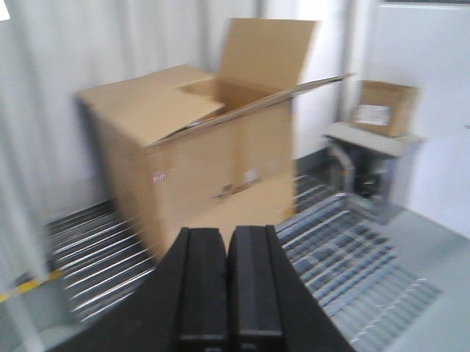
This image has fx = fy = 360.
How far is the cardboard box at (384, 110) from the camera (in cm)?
142.6
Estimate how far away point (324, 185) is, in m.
1.459
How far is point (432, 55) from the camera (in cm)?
136.1
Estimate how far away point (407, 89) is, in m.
1.427
